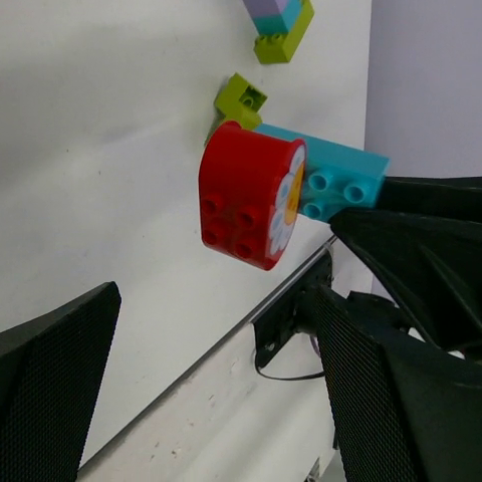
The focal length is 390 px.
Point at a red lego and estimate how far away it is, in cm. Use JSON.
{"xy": [252, 171], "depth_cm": 14.3}
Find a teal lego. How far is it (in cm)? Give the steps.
Position in the image: (343, 176)
Endpoints: (303, 213), (323, 140)
Size in the image = √((323 − 303)² + (213 − 140)²) = 76 px
Real size ≈ 3.4 cm
Distance = focal length × real size / size in the image = 390 × 3.4 / 76 = 17.4 cm
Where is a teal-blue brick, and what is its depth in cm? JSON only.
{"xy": [274, 24], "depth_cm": 34.4}
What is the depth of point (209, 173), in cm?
15.0
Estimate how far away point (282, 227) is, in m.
0.17
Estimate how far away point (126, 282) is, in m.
0.30
